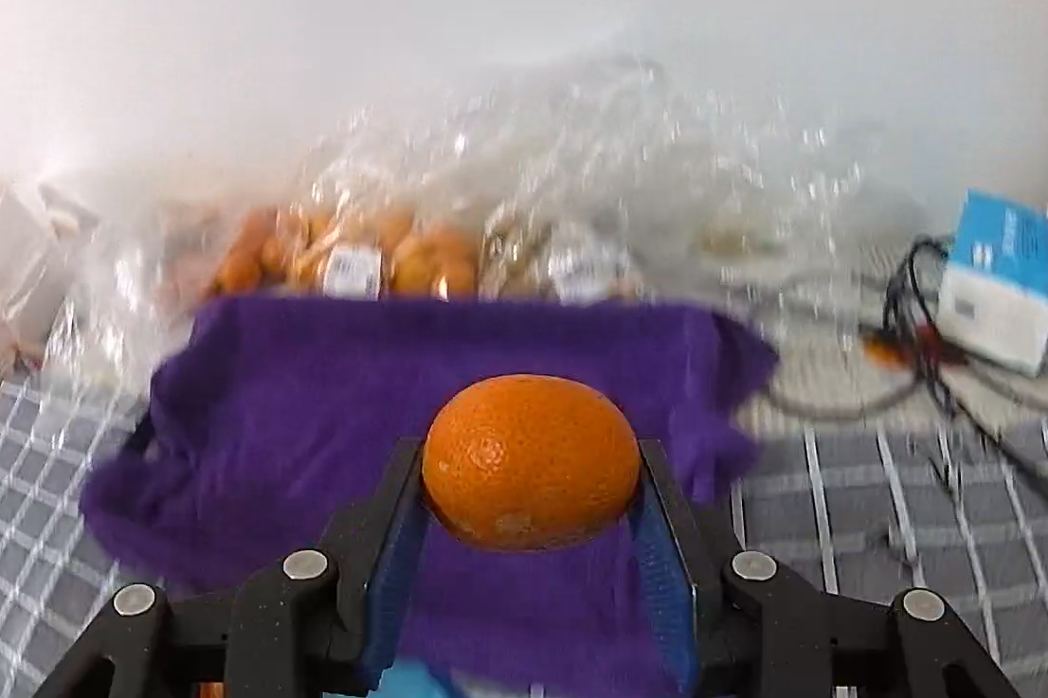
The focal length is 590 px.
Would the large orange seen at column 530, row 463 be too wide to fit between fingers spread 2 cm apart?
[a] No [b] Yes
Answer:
b
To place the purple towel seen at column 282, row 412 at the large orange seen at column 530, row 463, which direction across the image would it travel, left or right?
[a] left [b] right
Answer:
b
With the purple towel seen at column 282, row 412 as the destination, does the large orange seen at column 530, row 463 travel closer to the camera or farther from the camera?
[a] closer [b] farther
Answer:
b
